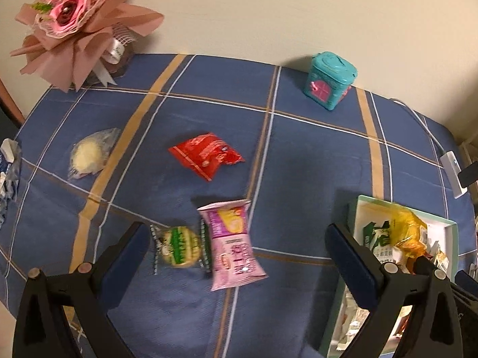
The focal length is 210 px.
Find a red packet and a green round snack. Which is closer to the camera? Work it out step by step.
Red packet: at (207, 153), depth: about 25.6 cm
Green round snack: at (178, 246), depth: about 21.9 cm
Comparison: 21.9 < 25.6
Closer: green round snack
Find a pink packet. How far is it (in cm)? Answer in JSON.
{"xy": [234, 246], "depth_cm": 20.7}
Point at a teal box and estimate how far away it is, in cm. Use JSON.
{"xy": [330, 81], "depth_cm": 30.8}
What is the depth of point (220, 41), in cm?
39.6
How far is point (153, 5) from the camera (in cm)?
33.0
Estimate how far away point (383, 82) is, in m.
0.37
